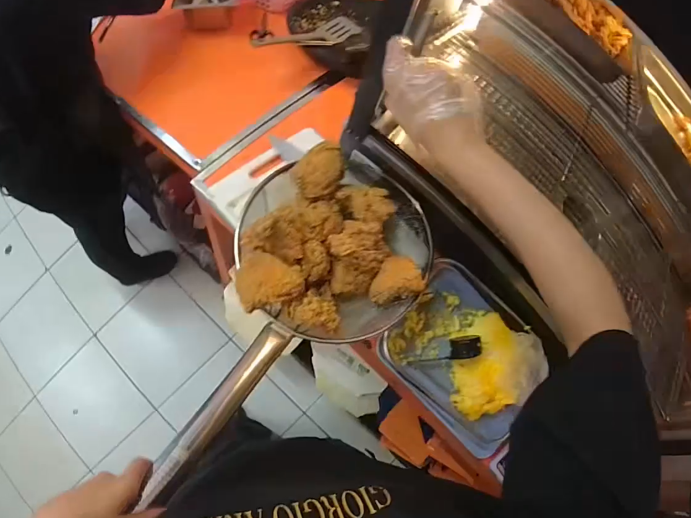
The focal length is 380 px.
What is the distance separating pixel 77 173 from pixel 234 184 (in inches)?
17.51

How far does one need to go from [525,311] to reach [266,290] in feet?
1.495

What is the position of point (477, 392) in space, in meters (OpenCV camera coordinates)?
(0.231, 0.216, 0.587)

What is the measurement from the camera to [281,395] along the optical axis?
132.6cm

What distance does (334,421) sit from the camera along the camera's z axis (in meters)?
1.287

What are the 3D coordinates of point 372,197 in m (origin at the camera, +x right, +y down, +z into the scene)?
(0.044, -0.097, 0.596)

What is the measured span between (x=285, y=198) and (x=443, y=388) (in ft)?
1.379

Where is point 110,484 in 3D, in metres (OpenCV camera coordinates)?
(-0.181, 0.183, 0.221)

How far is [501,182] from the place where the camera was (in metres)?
0.336

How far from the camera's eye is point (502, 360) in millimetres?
594

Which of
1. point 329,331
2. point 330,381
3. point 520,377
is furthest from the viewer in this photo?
point 330,381

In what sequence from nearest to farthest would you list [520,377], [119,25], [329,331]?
1. [329,331]
2. [520,377]
3. [119,25]

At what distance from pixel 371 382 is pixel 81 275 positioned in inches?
48.88

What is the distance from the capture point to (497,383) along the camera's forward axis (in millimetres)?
587

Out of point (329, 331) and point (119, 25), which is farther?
point (119, 25)

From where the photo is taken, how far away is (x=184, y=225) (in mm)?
1346

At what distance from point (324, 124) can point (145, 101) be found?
412mm

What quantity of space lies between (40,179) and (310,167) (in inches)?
25.66

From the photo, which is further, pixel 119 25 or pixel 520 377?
pixel 119 25

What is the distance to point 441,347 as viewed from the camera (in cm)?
62.7

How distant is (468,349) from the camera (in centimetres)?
58.9

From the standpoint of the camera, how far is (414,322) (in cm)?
62.9
